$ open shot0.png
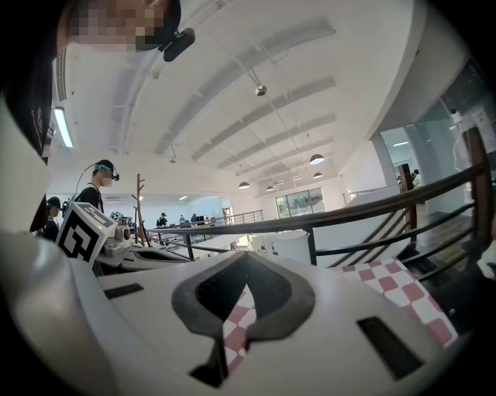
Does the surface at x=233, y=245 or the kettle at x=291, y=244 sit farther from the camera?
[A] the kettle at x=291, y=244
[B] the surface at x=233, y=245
B
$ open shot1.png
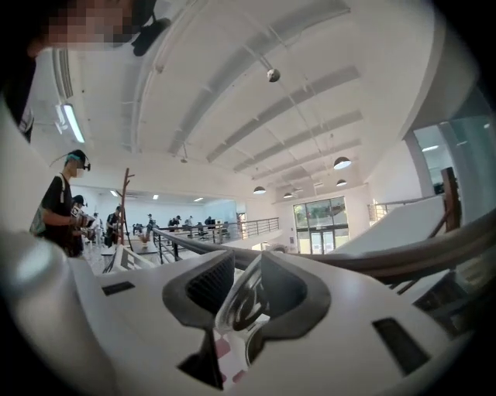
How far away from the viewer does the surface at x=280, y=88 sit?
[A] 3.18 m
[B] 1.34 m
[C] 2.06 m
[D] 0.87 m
C
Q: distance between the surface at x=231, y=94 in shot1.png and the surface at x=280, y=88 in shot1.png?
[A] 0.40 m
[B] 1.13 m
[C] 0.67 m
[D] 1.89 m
B
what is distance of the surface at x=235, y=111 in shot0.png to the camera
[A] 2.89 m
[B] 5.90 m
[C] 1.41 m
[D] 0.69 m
A
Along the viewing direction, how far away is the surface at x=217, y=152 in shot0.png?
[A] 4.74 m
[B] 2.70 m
A
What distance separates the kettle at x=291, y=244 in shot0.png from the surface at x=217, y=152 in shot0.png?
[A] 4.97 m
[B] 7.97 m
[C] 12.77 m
A
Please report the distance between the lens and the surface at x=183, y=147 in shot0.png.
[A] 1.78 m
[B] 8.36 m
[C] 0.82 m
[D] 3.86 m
D
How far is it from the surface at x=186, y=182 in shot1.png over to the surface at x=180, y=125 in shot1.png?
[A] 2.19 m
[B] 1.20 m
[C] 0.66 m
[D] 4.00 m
A
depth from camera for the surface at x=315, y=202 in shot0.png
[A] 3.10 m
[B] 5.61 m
B
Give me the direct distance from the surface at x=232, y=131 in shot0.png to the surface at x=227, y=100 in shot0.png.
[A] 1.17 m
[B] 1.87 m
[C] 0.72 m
A
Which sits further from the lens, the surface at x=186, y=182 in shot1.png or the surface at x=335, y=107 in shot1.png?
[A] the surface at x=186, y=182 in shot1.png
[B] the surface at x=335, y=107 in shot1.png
A
